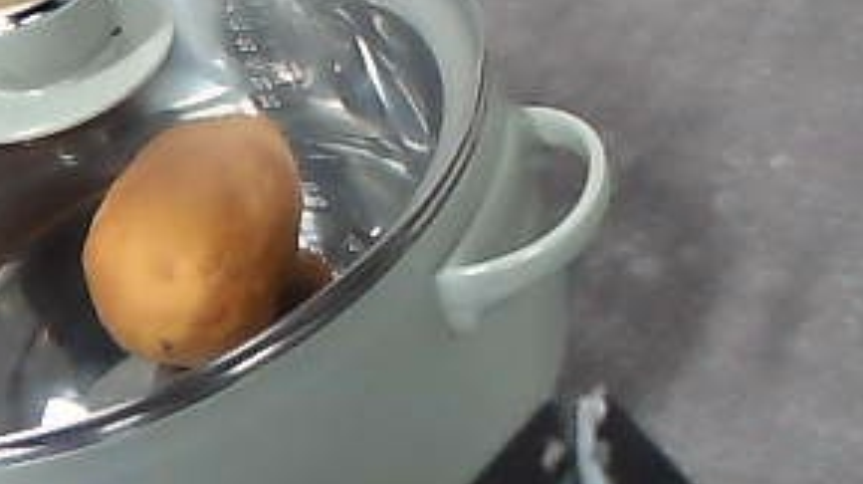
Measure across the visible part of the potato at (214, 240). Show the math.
True size ≈ 6.4 cm
Opposite edges: (88, 240), (297, 240)
Apparent size = 297 − 88 = 209 px
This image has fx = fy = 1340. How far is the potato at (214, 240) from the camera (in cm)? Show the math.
Distance = focal length × true size / apparent size = 1340 × 6.4 / 209 = 41.0 cm
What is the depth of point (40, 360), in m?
0.476
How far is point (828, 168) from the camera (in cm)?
53.4
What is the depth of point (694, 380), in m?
0.467
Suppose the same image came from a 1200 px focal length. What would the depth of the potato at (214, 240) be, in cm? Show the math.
Distance = focal length × true size / apparent size = 1200 × 6.4 / 209 = 36.7 cm
